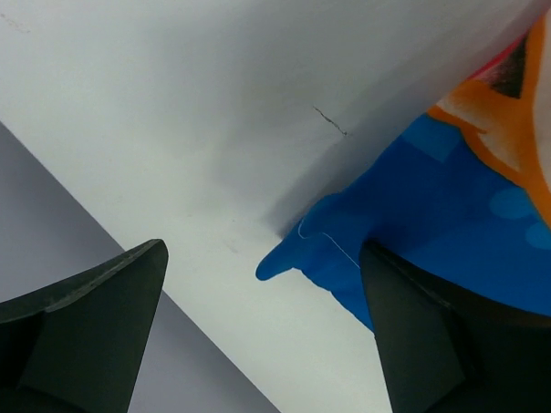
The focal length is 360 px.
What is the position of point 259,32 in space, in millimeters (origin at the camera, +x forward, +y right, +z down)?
(128, -6, -63)

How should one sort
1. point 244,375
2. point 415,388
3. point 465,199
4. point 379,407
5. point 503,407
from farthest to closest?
point 244,375
point 379,407
point 465,199
point 415,388
point 503,407

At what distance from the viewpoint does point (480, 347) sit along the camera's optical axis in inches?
2.57

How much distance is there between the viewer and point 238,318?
0.279 m

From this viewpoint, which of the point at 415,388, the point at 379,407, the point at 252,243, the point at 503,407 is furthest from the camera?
the point at 379,407

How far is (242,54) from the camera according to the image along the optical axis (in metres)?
0.136

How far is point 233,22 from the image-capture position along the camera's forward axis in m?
0.129

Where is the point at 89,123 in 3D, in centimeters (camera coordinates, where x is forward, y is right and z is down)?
(19.4, -10.1, -4.5)

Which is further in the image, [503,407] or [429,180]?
[429,180]

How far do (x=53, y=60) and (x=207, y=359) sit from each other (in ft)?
0.928

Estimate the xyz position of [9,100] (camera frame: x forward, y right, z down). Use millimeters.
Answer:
(207, -156, -62)

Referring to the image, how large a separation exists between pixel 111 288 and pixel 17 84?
0.534 ft

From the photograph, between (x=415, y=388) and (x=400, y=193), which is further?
(x=400, y=193)

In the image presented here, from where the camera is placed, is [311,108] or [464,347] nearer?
[464,347]

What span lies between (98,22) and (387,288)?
157mm

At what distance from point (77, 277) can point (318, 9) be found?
111mm

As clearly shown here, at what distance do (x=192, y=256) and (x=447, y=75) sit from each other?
0.189 metres

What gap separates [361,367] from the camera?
10.18 inches

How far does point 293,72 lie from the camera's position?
13.3cm

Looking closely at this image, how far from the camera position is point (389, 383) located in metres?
0.115

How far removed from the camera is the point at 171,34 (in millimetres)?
141

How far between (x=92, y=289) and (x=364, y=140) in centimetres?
10.6

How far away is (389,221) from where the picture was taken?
14.2 cm
